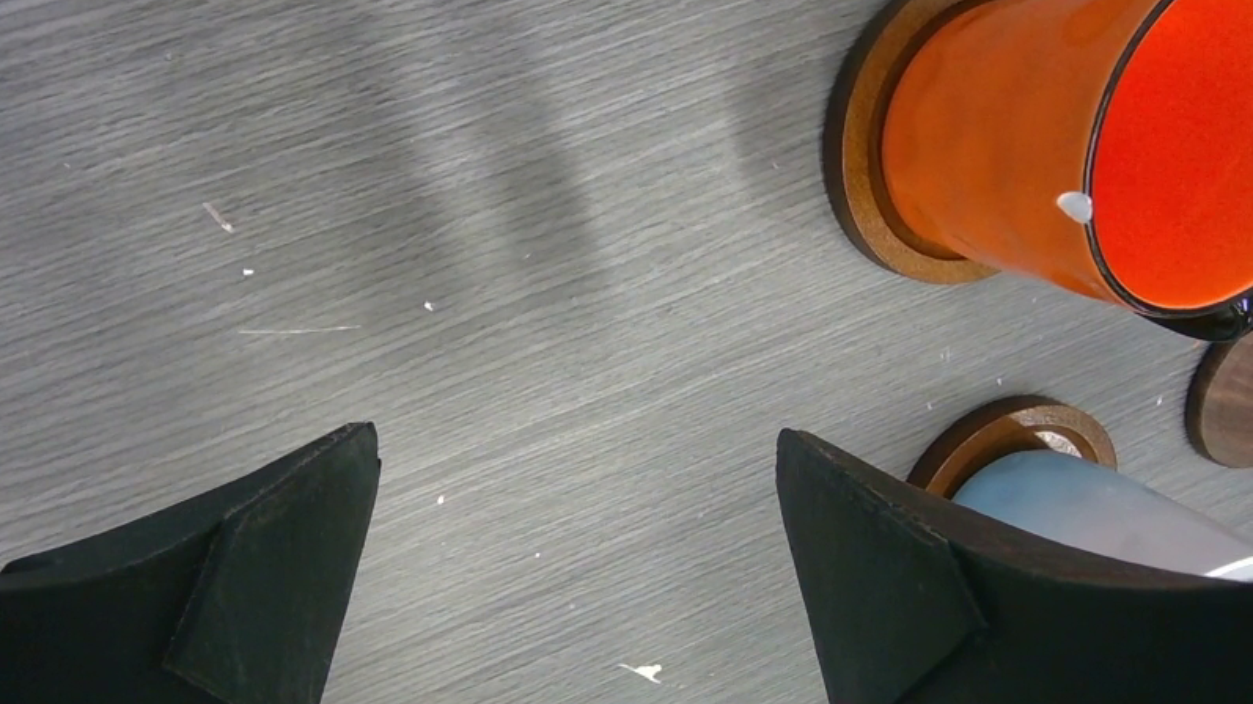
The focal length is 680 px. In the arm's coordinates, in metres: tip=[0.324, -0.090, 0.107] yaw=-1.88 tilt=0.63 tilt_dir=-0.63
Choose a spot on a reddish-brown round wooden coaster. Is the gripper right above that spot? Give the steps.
Reddish-brown round wooden coaster: pixel (1024, 423)
Where the gripper would land: (518, 337)
Offset right in the image: about 0.214 m
Offset up in the image: about -0.047 m
Image right, in the arm's axes = (cos(yaw), sin(yaw)) = (cos(-1.88), sin(-1.88)) = (-0.304, -0.953)
Image up, in the arm's axes = (-sin(yaw), cos(yaw)) = (0.953, -0.304)
Move = offset right * image right + offset up * image up = 0.214 * (-0.304, -0.953) + (-0.047) * (0.953, -0.304) = (-0.110, -0.190) m
New position = tip + move = (0.324, -0.090) + (-0.110, -0.190) = (0.214, -0.280) m
Length of the move = sqrt((-0.110)^2 + (-0.190)^2) = 0.220 m
Lined up (within 0.02 m)? 0.220 >= 0.02, so no
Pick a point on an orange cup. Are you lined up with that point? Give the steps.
Orange cup: pixel (1055, 150)
Where the gripper would land: (518, 337)
Offset right in the image: about 0.119 m
Offset up in the image: about 0.062 m
Image right, in the arm's axes = (cos(yaw), sin(yaw)) = (cos(-1.88), sin(-1.88)) = (-0.304, -0.953)
Image up, in the arm's axes = (-sin(yaw), cos(yaw)) = (0.953, -0.304)
Move = offset right * image right + offset up * image up = 0.119 * (-0.304, -0.953) + 0.062 * (0.953, -0.304) = (0.023, -0.132) m
New position = tip + move = (0.324, -0.090) + (0.023, -0.132) = (0.347, -0.222) m
Length of the move = sqrt(0.023^2 + (-0.132)^2) = 0.134 m
Lined up (within 0.02 m)? 0.134 >= 0.02, so no
